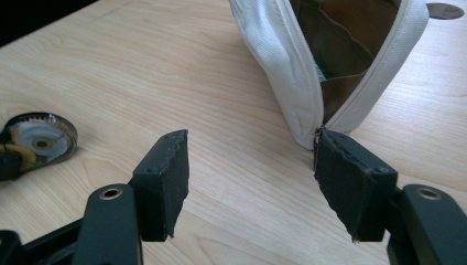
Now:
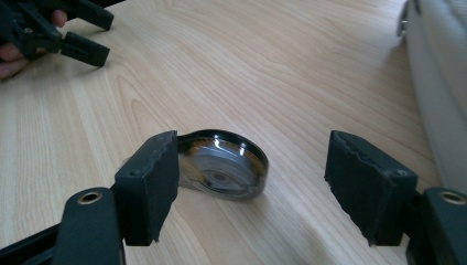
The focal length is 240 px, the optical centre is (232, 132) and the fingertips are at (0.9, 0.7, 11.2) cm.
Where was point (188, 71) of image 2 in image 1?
[95, 98]
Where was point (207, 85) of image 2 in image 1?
[116, 106]
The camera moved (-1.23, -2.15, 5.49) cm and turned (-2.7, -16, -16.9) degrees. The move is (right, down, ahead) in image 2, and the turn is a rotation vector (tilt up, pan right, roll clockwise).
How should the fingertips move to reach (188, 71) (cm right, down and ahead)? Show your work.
In image 1: (95, 98)
Lens distortion: small
Without the rotation = (95, 98) rotated by (2.7, 16, 16.9) degrees = (187, 65)
Disparity in y = 65 - 71 = -6 px, too small to triangulate
Depth by eye ≈ 23.5 cm
Right of the camera = (x - centre x) · depth / focal length = (188 - 232) · 23.5 / 240 = -4.3 cm
Down from the camera = (y - centre y) · depth / focal length = (71 - 132) · 23.5 / 240 = -6.0 cm
Offset = (right, down, depth) - fingertips = (-4.3, -6.0, 23.5) - (0.9, 0.7, 11.2) = (-5.2, -6.7, 12.3) cm
Between the fingers? no
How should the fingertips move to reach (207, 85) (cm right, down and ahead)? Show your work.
In image 1: (116, 106)
Lens distortion: small
Without the rotation = (116, 106) rotated by (2.7, 16, 16.9) degrees = (202, 76)
Disparity in y = 76 - 85 = -9 px, too small to triangulate
Depth by eye ≈ 21.7 cm
Right of the camera = (x - centre x) · depth / focal length = (207 - 232) · 21.7 / 240 = -2.3 cm
Down from the camera = (y - centre y) · depth / focal length = (85 - 132) · 21.7 / 240 = -4.2 cm
Offset = (right, down, depth) - fingertips = (-2.3, -4.2, 21.7) - (0.9, 0.7, 11.2) = (-3.2, -4.9, 10.5) cm
Between the fingers? no
